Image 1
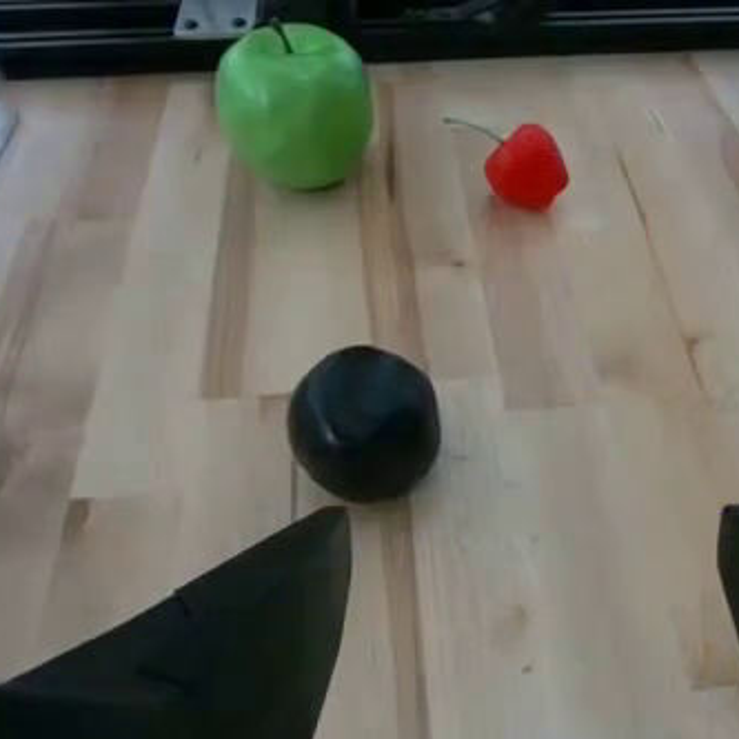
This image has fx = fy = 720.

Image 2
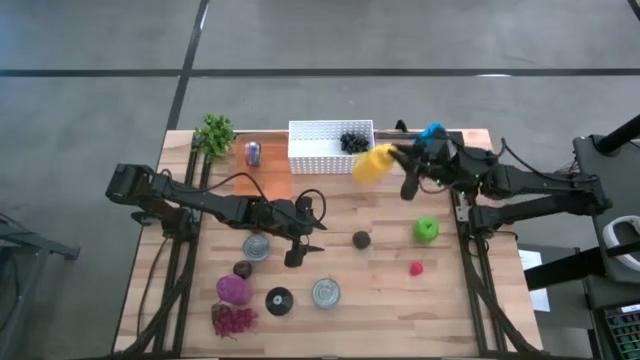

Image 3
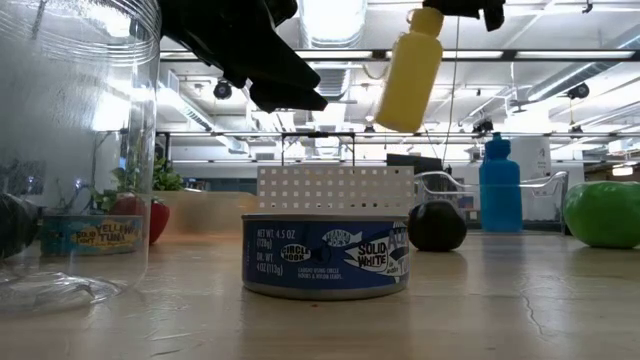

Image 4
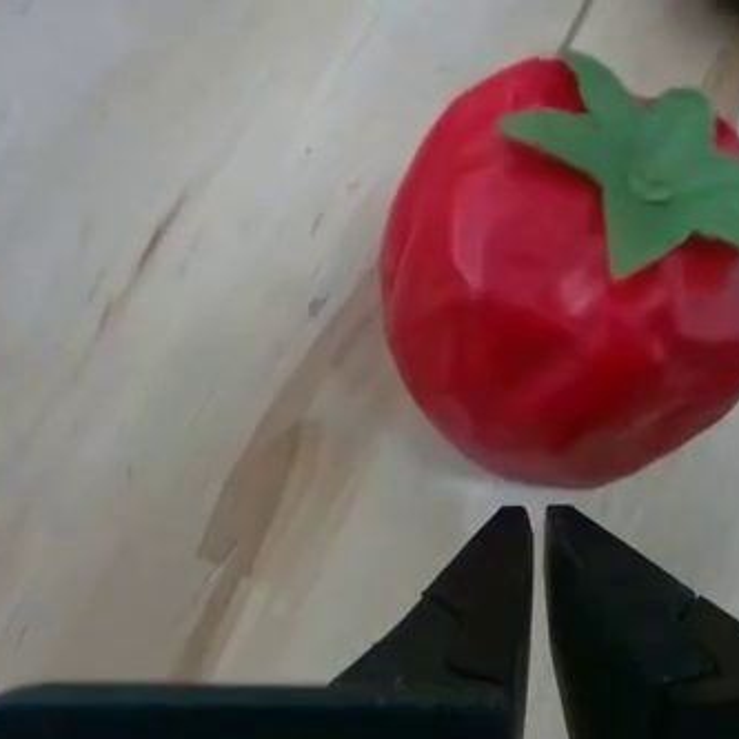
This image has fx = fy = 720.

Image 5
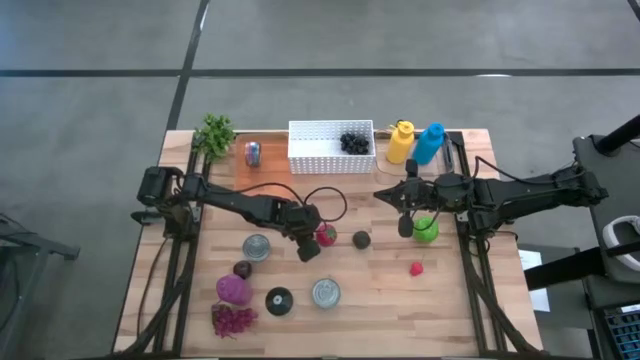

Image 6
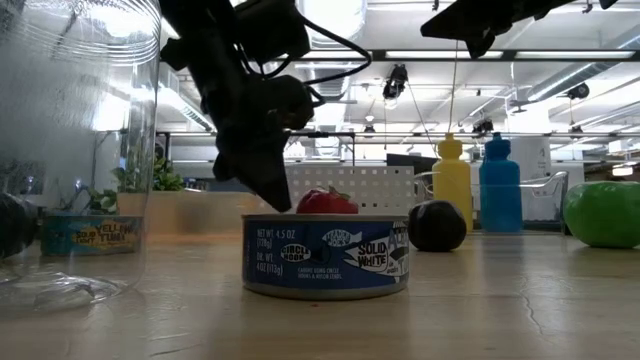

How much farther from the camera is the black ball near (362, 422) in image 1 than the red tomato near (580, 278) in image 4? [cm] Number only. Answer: 15.9
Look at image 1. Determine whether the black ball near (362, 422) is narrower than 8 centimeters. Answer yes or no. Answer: yes
